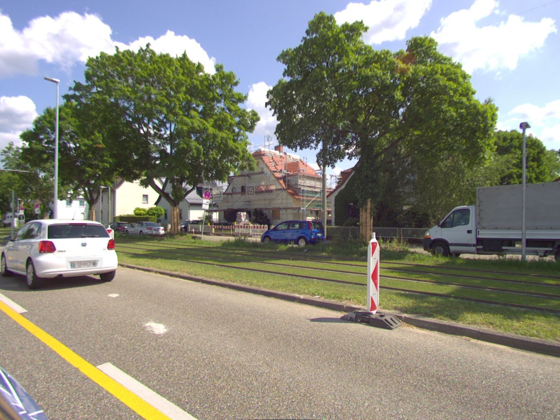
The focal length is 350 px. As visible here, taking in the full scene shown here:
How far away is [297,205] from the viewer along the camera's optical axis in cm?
3785

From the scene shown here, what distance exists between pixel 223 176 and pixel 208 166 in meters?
1.60

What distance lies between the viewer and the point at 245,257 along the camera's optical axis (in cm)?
1456

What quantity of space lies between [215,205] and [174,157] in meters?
21.8

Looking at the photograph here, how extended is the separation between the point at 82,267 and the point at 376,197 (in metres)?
13.1

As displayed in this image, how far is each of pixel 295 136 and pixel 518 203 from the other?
36.7ft

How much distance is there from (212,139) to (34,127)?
2367 centimetres

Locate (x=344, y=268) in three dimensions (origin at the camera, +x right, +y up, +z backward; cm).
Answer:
(204, -181, -1103)

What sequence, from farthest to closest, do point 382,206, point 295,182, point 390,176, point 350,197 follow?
point 295,182 → point 350,197 → point 382,206 → point 390,176

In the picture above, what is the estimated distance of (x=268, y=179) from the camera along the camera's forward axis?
39.8m

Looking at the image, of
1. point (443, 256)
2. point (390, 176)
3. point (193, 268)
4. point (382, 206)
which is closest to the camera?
point (193, 268)

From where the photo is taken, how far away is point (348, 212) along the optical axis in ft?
108

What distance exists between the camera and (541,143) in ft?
124

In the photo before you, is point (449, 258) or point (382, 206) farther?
point (382, 206)

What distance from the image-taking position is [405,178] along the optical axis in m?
23.8

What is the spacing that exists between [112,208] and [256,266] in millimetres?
57303

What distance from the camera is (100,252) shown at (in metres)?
6.87

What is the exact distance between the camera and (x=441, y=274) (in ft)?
31.8

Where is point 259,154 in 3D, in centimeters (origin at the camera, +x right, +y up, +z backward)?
(-236, 633, -4138)

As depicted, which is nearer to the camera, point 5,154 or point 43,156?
point 43,156

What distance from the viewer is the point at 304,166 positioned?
41.8 meters

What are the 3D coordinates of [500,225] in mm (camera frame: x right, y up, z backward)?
(8048, -555, -12647)

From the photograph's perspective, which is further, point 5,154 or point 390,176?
point 5,154
